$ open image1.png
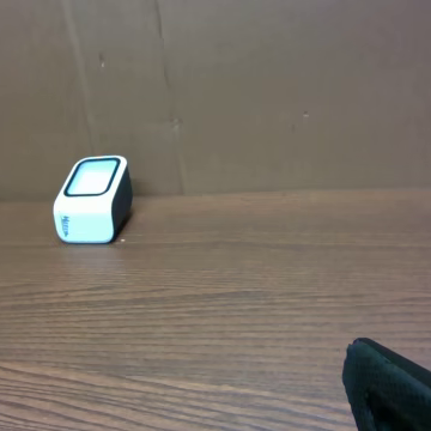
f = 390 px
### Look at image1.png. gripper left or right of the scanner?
right

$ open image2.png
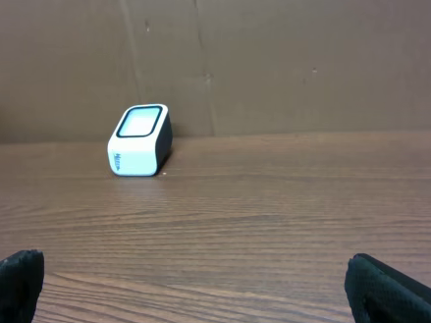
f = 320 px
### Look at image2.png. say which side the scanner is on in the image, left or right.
left

